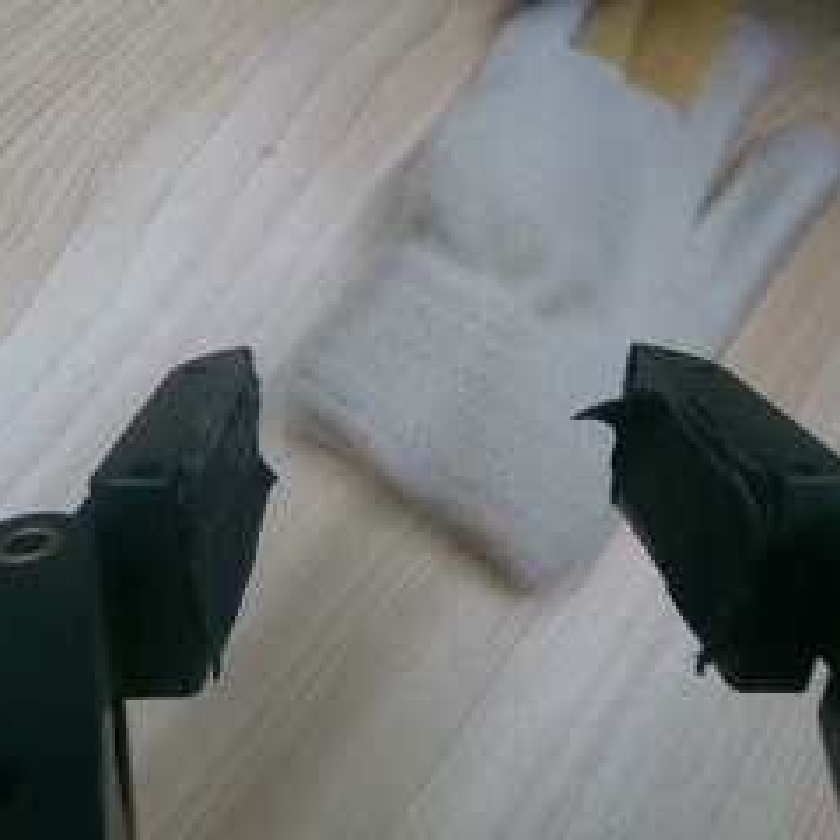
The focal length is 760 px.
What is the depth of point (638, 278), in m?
0.191
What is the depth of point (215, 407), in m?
0.091
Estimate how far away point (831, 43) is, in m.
0.250
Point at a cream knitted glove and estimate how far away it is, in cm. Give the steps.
Position in the image: (575, 250)
Opposite edges: (411, 159), (715, 352)
Size in the image = √((715 - 411)² + (352 - 159)²) = 360 px
True size ≈ 9.1 cm
Distance = focal length · true size / size in the image = 760 · 9.1 / 360 = 19.2 cm
